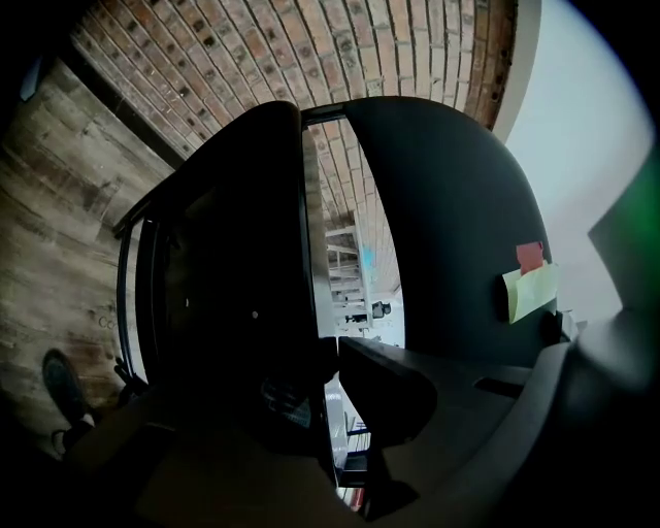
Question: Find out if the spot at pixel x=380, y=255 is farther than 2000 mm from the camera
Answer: no

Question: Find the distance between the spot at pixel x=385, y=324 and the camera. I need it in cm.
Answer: 325.4

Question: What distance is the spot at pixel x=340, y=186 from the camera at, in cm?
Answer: 74.9

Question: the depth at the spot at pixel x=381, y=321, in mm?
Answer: 3304

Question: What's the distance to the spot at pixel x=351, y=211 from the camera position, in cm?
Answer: 94.7

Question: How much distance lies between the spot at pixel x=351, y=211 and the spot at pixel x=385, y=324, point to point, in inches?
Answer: 121.9

